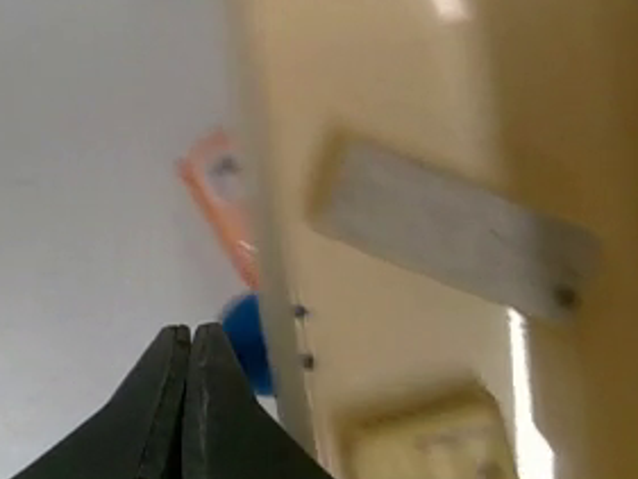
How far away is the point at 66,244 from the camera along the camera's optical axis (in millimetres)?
275

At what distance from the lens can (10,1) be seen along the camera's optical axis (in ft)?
0.888

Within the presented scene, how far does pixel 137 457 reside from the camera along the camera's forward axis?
8.9 cm

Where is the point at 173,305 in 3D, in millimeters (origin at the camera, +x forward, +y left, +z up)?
(277, 46, -20)

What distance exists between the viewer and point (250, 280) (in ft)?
0.887

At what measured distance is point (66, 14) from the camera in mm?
272

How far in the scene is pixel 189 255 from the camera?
27.7 cm

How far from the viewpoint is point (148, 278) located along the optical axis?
27.7cm

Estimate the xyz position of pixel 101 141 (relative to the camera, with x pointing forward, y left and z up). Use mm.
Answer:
(274, 68, 30)

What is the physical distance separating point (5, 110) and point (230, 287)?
9.0cm

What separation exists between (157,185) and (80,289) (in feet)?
0.134

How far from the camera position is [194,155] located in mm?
270

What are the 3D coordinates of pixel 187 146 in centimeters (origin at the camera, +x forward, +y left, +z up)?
(27.5, 4.1, 2.9)

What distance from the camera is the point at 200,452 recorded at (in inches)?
3.56

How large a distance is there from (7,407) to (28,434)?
11mm
